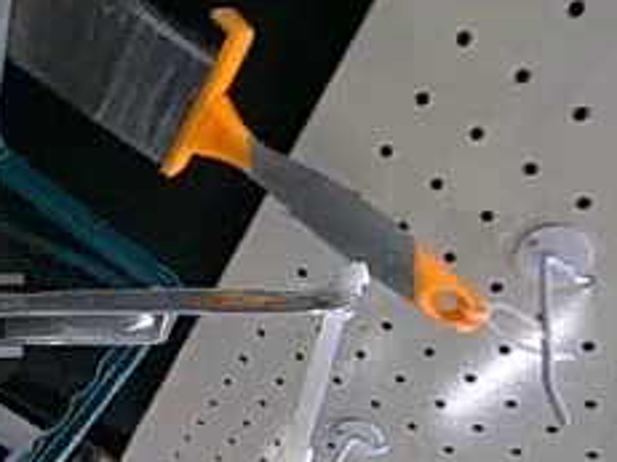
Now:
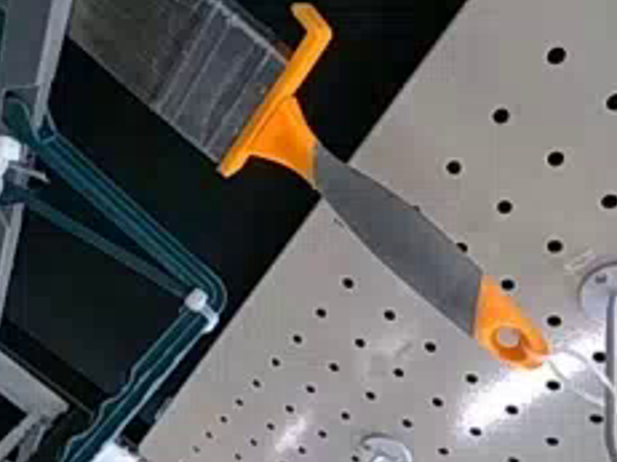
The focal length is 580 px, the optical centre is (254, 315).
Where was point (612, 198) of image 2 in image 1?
[532, 166]
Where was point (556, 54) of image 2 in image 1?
[464, 37]
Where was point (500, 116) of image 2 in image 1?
[422, 99]
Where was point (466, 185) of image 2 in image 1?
[398, 167]
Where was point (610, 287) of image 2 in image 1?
[542, 249]
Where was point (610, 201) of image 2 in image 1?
[530, 169]
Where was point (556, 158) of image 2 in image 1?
[477, 134]
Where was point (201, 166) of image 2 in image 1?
[147, 171]
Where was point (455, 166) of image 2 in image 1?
[387, 150]
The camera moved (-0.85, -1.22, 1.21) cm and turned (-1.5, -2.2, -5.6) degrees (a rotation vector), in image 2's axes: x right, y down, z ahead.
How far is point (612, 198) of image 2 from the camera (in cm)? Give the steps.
Same point in image 1: (532, 166)
Lens distortion: small
With the camera's turn undone = (532, 166) rotated by (1.5, 2.2, 5.6) degrees = (576, 176)
Parallax in x = 576 - 612 = -36 px
Pixels from centre = 576 - 254 = 322 px
Depth = (focal length · move right - pixels from centre · move ahead) / parallax = (580 · (-0.85) - 322 · 1.21) / (-36) = (-493 - 389.62) / (-36) = -882.62 / (-36) = 24.5 cm
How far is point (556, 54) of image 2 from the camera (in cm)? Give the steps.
Same point in image 1: (464, 37)
Lens distortion: small
With the camera's turn undone = (464, 37) rotated by (1.5, 2.2, 5.6) degrees = (520, 37)
Parallax in x = 520 - 556 = -36 px
Pixels from centre = 520 - 254 = 266 px
Depth = (focal length · move right - pixels from centre · move ahead) / parallax = (580 · (-0.85) - 266 · 1.21) / (-36) = (-493 - 321.86) / (-36) = -814.86 / (-36) = 22.6 cm
